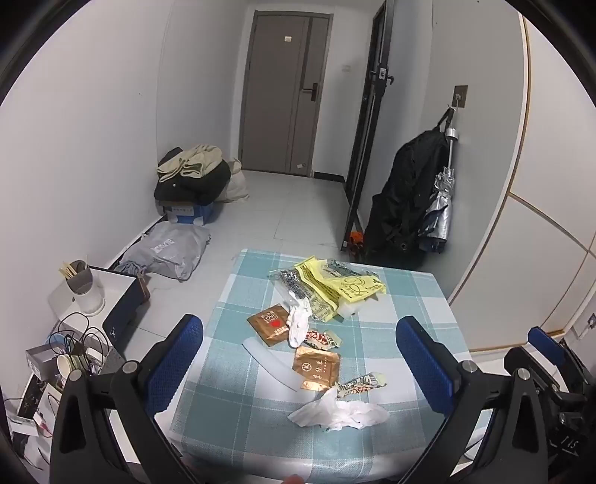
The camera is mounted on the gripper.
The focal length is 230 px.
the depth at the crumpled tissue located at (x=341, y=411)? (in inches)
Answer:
8.4 in
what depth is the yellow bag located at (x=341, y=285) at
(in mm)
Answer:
363 mm
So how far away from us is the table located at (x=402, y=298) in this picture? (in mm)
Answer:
406 mm
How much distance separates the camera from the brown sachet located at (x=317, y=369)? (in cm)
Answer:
27.5 cm
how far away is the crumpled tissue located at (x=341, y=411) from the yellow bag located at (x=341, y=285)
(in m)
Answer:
0.199 m
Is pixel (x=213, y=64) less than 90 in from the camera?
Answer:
yes
